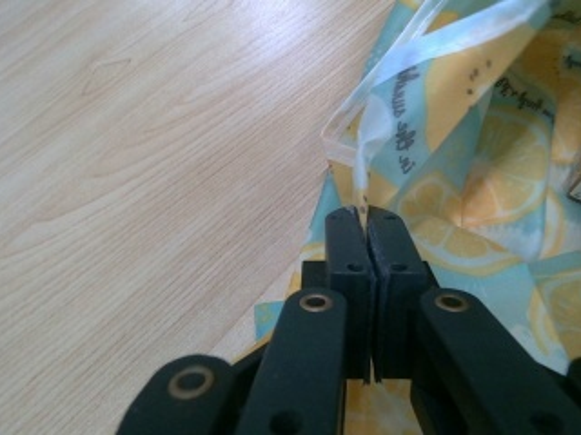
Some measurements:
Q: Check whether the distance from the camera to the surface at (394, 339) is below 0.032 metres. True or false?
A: false
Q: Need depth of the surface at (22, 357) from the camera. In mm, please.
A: 158 millimetres from the camera.
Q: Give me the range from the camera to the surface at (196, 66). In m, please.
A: I'd say 0.21 metres.
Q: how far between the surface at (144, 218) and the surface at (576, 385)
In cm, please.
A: My estimate is 16 centimetres.
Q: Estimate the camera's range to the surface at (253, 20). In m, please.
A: I'd estimate 0.21 metres.
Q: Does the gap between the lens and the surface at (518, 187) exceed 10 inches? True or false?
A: false
